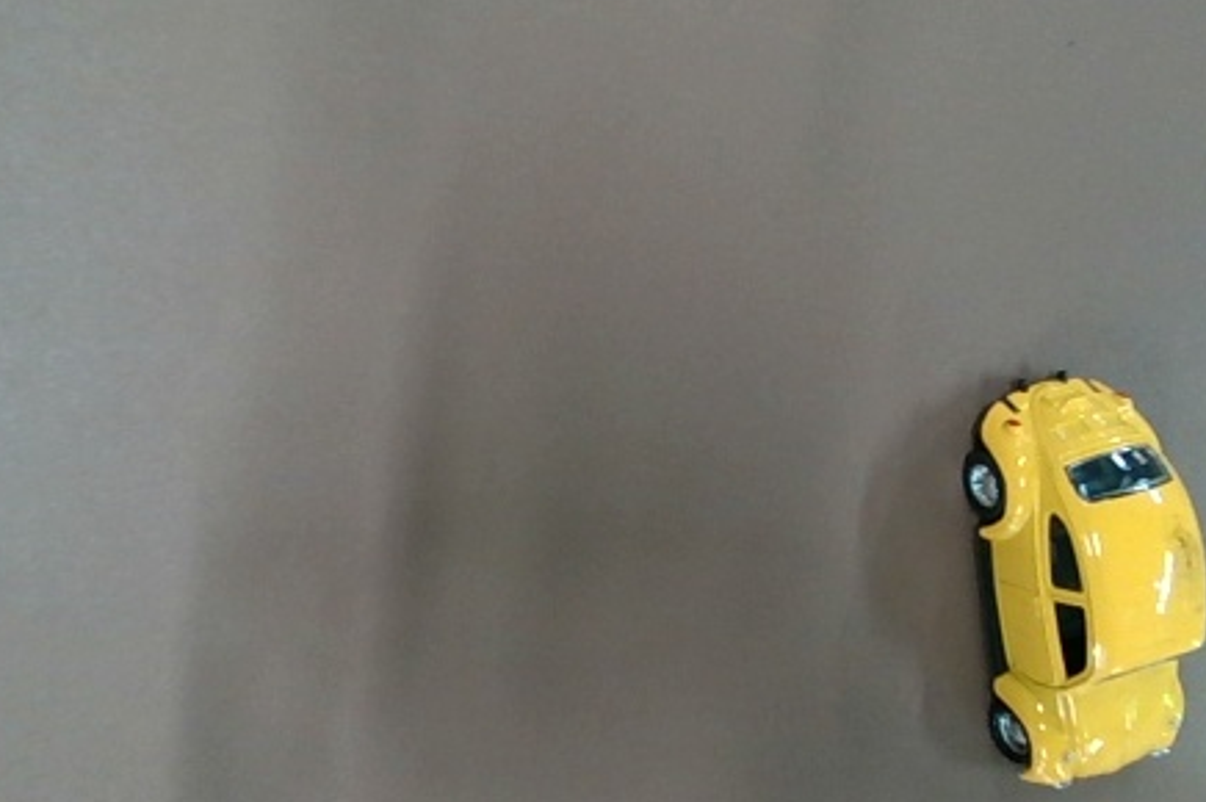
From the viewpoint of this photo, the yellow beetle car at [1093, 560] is 0.248 m away.
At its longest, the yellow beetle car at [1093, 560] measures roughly 0.099 m.
